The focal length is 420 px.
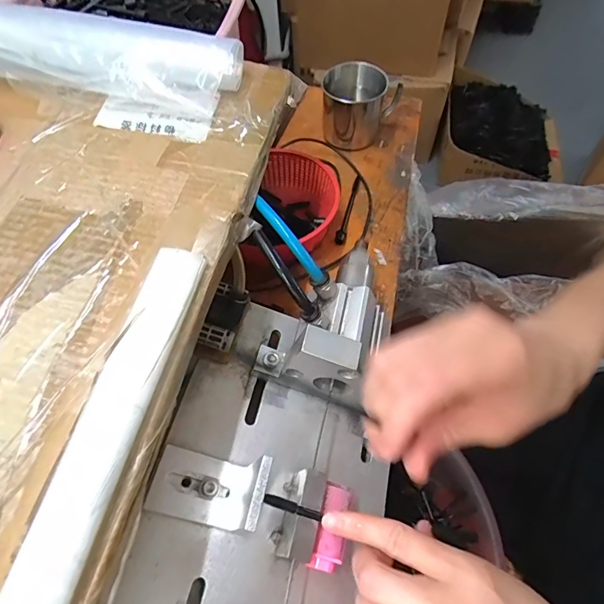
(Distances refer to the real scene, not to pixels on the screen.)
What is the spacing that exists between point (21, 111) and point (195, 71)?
0.132 meters

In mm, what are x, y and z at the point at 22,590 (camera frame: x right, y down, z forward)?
(-107, 111, 160)

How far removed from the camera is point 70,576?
0.532 ft

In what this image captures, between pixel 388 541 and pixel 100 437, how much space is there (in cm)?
15.9

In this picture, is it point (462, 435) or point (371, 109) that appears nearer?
point (462, 435)

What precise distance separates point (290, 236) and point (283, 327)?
84 mm

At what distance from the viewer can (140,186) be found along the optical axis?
0.898 ft

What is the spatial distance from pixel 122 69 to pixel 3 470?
0.270m

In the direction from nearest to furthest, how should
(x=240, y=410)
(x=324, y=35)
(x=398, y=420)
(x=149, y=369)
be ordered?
1. (x=398, y=420)
2. (x=149, y=369)
3. (x=240, y=410)
4. (x=324, y=35)

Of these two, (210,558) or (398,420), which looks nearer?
(398,420)

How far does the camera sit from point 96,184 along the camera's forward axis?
0.276 m

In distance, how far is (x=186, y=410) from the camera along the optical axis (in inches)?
11.13

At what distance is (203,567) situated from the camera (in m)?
0.246

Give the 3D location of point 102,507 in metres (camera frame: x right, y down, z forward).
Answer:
(-0.084, 0.086, 0.175)

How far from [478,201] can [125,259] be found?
31.29 inches

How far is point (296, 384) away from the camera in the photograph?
1.023 ft

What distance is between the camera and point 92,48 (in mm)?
303

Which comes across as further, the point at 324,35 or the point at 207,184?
the point at 324,35

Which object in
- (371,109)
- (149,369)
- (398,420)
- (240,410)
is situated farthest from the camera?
(371,109)

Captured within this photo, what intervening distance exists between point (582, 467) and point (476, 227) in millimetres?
593

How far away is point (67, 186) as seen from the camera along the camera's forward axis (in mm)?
274

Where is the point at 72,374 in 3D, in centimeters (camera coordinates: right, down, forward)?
(-11.7, 3.7, 21.2)

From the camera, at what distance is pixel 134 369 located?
20.0 centimetres
